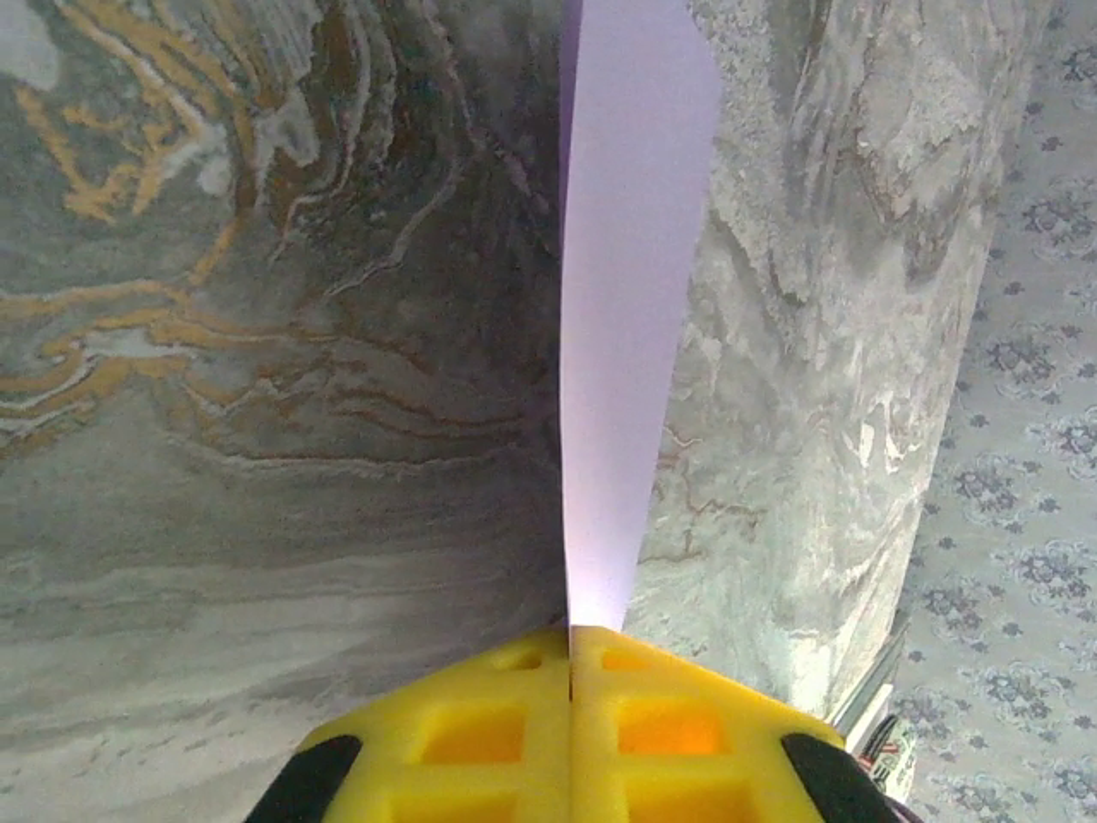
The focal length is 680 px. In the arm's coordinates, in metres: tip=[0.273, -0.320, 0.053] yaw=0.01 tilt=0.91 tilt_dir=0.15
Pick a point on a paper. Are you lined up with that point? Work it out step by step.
Paper: pixel (641, 103)
Spot straight below the gripper: (395, 573)
Offset right in the image ≈ 0.063 m
Offset up in the image ≈ 0.077 m
Image right, in the arm's axes = (cos(yaw), sin(yaw)) = (cos(0.01), sin(0.01)) = (1.000, 0.010)
Image up, in the arm's axes = (-sin(yaw), cos(yaw)) = (-0.010, 1.000)
Move = offset right * image right + offset up * image up = 0.063 * (1.000, 0.010) + 0.077 * (-0.010, 1.000) = (0.062, 0.078) m
New position = tip + move = (0.273, -0.320) + (0.062, 0.078) = (0.335, -0.242) m
Length of the move = sqrt(0.062^2 + 0.078^2) = 0.100 m
Lined up (within 0.02 m)? 0.100 >= 0.02, so no
